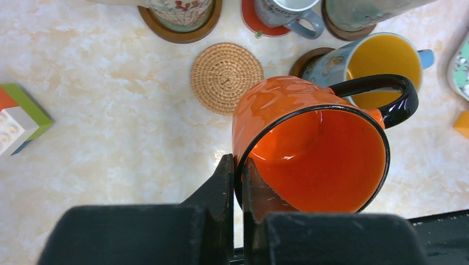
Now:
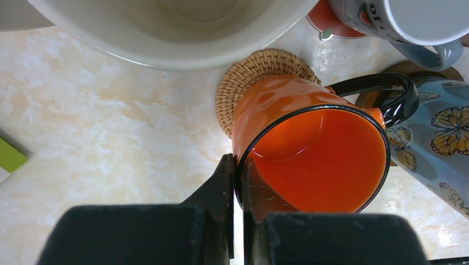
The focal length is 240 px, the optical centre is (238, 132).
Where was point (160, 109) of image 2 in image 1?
[153, 85]
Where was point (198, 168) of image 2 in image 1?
[179, 131]
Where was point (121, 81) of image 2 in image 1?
[127, 65]
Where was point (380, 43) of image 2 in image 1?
[294, 39]
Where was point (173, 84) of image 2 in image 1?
[162, 67]
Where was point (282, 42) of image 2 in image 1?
[232, 39]
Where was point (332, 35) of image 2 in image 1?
[262, 34]
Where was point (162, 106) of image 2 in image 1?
[154, 82]
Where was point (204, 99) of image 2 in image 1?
[183, 77]
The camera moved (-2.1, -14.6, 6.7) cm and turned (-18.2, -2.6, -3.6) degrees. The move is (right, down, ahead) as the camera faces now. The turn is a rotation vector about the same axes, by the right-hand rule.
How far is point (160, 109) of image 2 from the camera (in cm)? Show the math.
Match in image 1: (153, 85)
Lens distortion: small
With the camera's turn undone = (153, 85) rotated by (18.2, 2.6, 3.6) degrees = (161, -7)
Disparity in y = -7 − 109 = -116 px
Pixels from centre = -7 − 132 = -139 px
Depth = (focal length × move down − pixels from centre × move ahead) / disparity = (240 × (-14.6) − (-139) × 6.7) / (-116) = (-3504 − (-931.3)) / (-116) = -2572.7 / (-116) = 22.2 cm
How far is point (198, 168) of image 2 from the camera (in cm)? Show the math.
Match in image 1: (179, 131)
Lens distortion: small
With the camera's turn undone = (179, 131) rotated by (18.2, 2.6, 3.6) degrees = (190, 49)
Disparity in y = 49 − 168 = -119 px
Pixels from centre = 49 − 132 = -83 px
Depth = (focal length × move down − pixels from centre × move ahead) / disparity = (240 × (-14.6) − (-83) × 6.7) / (-119) = (-3504 − (-556.1)) / (-119) = -2947.9 / (-119) = 24.8 cm
